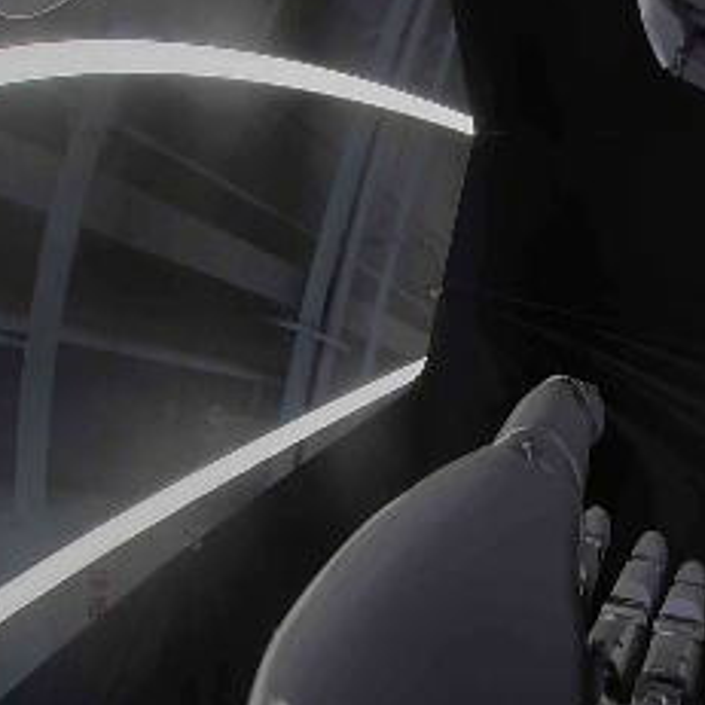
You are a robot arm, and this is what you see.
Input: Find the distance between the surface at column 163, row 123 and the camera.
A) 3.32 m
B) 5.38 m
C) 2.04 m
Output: C
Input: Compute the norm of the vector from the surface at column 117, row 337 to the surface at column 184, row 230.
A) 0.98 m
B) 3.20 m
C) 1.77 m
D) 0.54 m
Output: D
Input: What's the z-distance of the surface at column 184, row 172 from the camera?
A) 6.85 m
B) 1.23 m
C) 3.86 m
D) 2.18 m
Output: D
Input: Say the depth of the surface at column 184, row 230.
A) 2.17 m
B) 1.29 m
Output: A
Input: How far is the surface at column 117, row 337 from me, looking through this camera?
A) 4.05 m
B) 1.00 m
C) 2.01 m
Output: C
